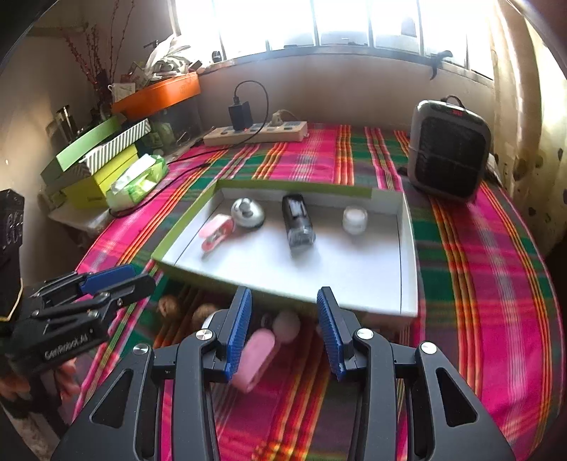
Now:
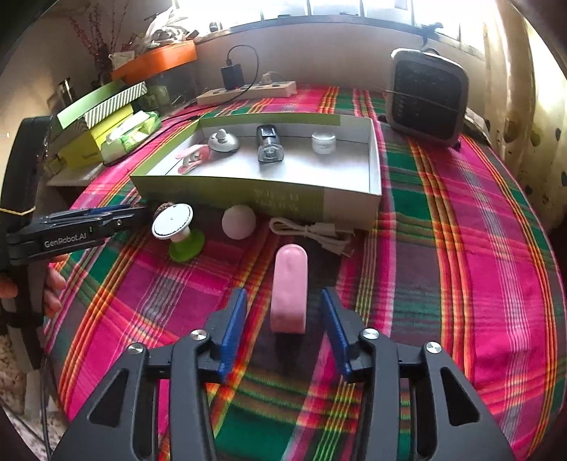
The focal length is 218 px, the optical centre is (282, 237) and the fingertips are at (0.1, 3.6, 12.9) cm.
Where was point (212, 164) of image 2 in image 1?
[238, 241]
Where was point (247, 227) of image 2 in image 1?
[292, 331]
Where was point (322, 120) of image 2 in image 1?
[352, 192]
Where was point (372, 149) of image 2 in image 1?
[404, 232]
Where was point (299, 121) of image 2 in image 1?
[327, 191]
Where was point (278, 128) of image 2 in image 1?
[305, 199]
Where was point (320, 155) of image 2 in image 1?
[352, 235]
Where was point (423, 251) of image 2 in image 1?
[447, 335]
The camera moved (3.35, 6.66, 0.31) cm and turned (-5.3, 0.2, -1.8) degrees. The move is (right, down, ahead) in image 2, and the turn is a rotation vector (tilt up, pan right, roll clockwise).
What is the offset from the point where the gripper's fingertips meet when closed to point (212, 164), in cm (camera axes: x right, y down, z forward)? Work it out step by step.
Match in image 1: (238, 241)
Lens distortion: too large to triangulate
Estimated depth ≈ 24.1 cm
Right of the camera ≈ -8.4 cm
Down from the camera ≈ -8.8 cm
Offset = (right, down, depth) − fingertips = (-8.4, -8.8, 24.1) − (0.1, 3.6, 12.9) = (-8.5, -12.4, 11.2) cm
Between the fingers? no
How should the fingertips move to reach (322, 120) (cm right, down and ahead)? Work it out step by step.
Match in image 1: (352, 192)
Lens distortion: too large to triangulate
Estimated depth ≈ 23.0 cm
Right of the camera ≈ 4.8 cm
Down from the camera ≈ -13.9 cm
Offset = (right, down, depth) − fingertips = (4.8, -13.9, 23.0) − (0.1, 3.6, 12.9) = (4.7, -17.5, 10.1) cm
Between the fingers? no
